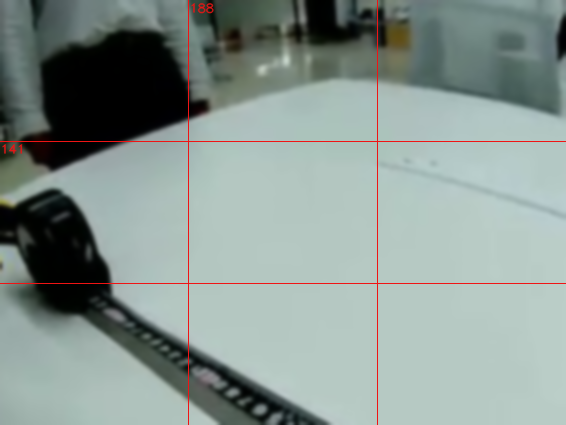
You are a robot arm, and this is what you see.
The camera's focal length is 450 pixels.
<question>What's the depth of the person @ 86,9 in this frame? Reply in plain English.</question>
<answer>That's 89.9 centimetres.</answer>
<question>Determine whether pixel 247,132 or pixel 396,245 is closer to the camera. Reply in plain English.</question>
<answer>Pixel 396,245 is closer to the camera.</answer>
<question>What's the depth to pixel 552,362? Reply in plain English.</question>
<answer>Approximately 22.2 centimetres.</answer>
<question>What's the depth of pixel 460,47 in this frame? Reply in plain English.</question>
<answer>116.3 centimetres, roughly.</answer>
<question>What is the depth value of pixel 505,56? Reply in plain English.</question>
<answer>109.9 centimetres from the camera.</answer>
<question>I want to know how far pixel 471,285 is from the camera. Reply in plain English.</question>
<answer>That's 29.6 centimetres.</answer>
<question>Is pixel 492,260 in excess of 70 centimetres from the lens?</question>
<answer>no</answer>
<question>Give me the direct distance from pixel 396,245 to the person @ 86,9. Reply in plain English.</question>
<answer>I get 91.1 centimetres.</answer>
